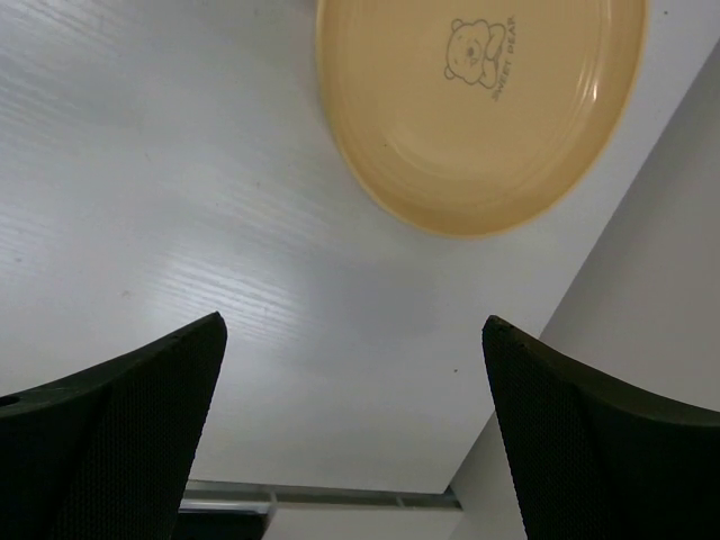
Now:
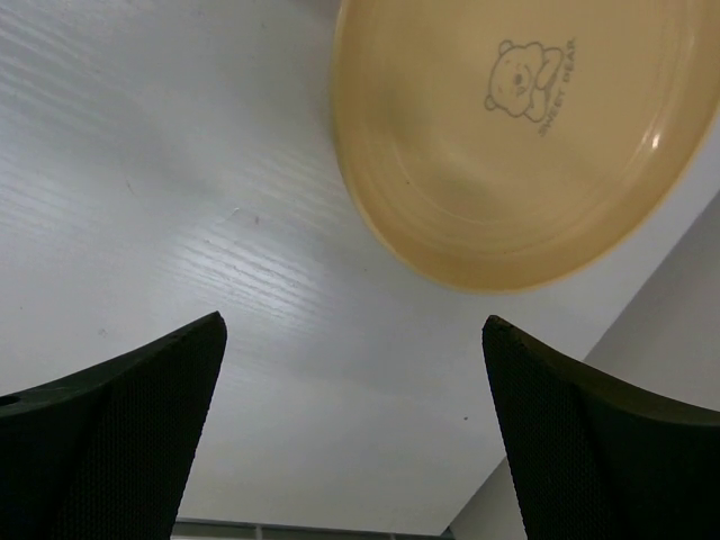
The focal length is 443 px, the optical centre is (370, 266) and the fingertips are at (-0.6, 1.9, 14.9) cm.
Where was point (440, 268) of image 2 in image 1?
[423, 216]
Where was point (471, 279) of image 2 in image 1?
[451, 225]
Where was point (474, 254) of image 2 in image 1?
[450, 205]
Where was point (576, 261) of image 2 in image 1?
[539, 204]
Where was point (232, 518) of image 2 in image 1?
[243, 479]
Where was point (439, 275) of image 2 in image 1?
[422, 221]
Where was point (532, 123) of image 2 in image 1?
[486, 89]
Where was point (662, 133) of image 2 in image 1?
[598, 87]
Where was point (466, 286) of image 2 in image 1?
[446, 230]
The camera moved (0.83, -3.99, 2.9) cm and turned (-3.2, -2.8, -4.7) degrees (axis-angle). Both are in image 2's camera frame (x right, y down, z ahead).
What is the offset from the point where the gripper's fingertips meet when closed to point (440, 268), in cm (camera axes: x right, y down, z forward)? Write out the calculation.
Match in image 1: (423, 216)
Lens distortion: small
Without the rotation = (423, 216) rotated by (3.2, 2.8, 4.7) degrees = (451, 196)
Disparity in y = 196 − 268 = -72 px
Pixels from centre = 196 − 266 = -70 px
Depth = (focal length × move down − pixels from centre × move ahead) ÷ disparity = (443 × (-3.99) − (-70) × 2.9) ÷ (-72) = (-1767.57 − (-203)) ÷ (-72) = -1564.57 ÷ (-72) = 21.7 cm
Right of the camera = (x − centre x) × depth ÷ focal length = (440 − 370) × 21.7 ÷ 443 = 3.4 cm
Down from the camera = (y − centre y) × depth ÷ focal length = (268 − 266) × 21.7 ÷ 443 = 0.1 cm
From the fingertips = (right, down, depth) − fingertips = (3.4, 0.1, 21.7) − (-0.6, 1.9, 14.9) = (4.0, -1.8, 6.8) cm
Between the fingers? no
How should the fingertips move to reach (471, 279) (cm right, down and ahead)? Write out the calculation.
Match in image 1: (451, 225)
Lens distortion: small
Without the rotation = (451, 225) rotated by (3.2, 2.8, 4.7) degrees = (478, 207)
Disparity in y = 207 − 279 = -72 px
Pixels from centre = 207 − 266 = -59 px
Depth = (focal length × move down − pixels from centre × move ahead) ÷ disparity = (443 × (-3.99) − (-59) × 2.9) ÷ (-72) = (-1767.57 − (-171.1)) ÷ (-72) = -1596.47 ÷ (-72) = 22.2 cm
Right of the camera = (x − centre x) × depth ÷ focal length = (471 − 370) × 22.2 ÷ 443 = 5.1 cm
Down from the camera = (y − centre y) × depth ÷ focal length = (279 − 266) × 22.2 ÷ 443 = 0.7 cm
From the fingertips = (right, down, depth) − fingertips = (5.1, 0.7, 22.2) − (-0.6, 1.9, 14.9) = (5.7, -1.2, 7.3) cm
Between the fingers? no
